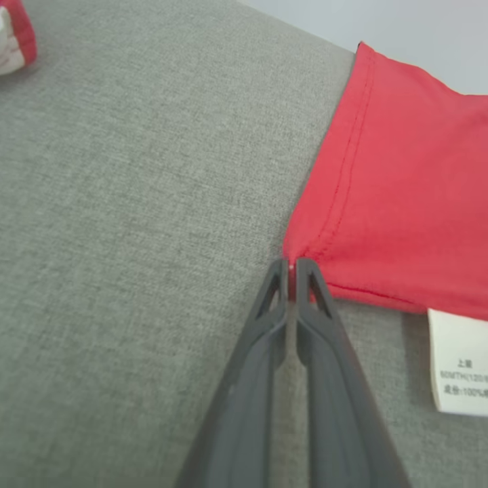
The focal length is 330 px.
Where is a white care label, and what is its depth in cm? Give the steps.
Pixel: (465, 343)
Opposite edges: (463, 316), (467, 414)
Apparent size = sqrt((467 - 463)**2 + (414 - 316)**2) = 98 px
Physical size ~ 3.0 cm
Distance = focal length * physical size / apparent size = 330 * 3.0 / 98 = 10.1 cm
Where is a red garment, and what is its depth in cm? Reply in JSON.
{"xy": [468, 215], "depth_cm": 15.7}
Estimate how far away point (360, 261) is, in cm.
11.9
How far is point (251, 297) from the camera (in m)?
0.11
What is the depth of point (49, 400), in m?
0.08
